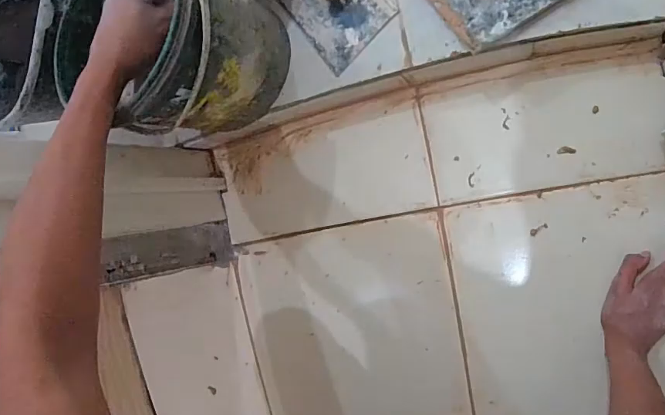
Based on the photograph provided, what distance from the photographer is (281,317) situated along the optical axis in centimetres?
64.2

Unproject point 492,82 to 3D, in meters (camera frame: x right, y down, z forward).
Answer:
(0.176, -0.145, 0.504)

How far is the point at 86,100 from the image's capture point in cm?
34.2

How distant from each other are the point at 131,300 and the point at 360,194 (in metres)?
0.449

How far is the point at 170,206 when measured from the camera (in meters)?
0.628

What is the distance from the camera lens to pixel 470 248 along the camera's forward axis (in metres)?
0.537

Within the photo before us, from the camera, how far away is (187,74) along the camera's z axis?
0.387m

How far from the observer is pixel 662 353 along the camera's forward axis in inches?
17.40

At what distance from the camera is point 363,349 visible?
59.4cm

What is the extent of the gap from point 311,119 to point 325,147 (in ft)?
0.130

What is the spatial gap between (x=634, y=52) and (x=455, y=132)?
232 millimetres

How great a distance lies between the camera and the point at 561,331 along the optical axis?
1.627 feet

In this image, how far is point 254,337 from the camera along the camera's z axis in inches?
26.08

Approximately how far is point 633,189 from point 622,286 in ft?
0.364

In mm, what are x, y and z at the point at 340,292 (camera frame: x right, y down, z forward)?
(9, 108, 605)

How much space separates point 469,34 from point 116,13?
1.098 feet

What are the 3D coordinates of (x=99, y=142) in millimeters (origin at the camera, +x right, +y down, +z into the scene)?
(-185, -54, 343)
